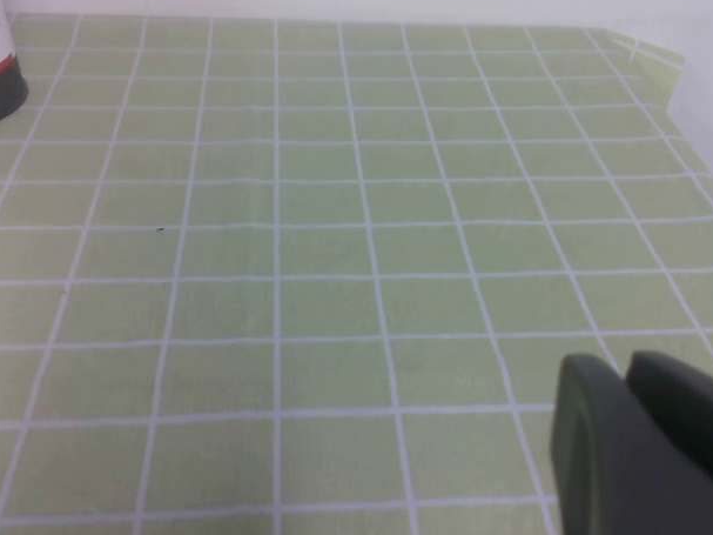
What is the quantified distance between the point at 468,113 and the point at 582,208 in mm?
114

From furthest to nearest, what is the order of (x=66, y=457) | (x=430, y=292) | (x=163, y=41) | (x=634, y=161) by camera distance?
1. (x=163, y=41)
2. (x=634, y=161)
3. (x=430, y=292)
4. (x=66, y=457)

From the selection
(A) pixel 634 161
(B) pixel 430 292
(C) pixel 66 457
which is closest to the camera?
(C) pixel 66 457

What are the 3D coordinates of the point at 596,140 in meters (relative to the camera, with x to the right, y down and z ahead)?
(0.156, -0.082, 0.469)

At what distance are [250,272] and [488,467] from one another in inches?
5.94

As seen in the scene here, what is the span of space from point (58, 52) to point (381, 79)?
23.5cm

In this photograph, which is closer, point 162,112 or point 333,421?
point 333,421

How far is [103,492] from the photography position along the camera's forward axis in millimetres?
266

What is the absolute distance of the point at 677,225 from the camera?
1.337ft

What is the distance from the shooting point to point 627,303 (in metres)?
0.358

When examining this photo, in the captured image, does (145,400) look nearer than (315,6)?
Yes

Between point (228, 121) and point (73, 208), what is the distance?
0.394 ft

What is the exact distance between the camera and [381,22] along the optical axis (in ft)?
1.916

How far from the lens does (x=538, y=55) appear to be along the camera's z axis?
554 millimetres

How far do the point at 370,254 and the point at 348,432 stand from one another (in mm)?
112

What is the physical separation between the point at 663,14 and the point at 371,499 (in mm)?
494

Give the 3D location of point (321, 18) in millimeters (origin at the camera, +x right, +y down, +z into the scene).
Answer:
(-28, -200, 579)

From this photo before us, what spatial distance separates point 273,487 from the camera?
27.1 centimetres

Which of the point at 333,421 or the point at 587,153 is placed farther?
the point at 587,153

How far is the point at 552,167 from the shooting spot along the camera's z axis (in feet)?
1.454

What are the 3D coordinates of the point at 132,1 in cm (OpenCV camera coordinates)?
(-17.6, -20.8, 56.5)

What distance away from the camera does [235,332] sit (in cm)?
32.8

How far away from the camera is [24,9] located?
0.566 metres
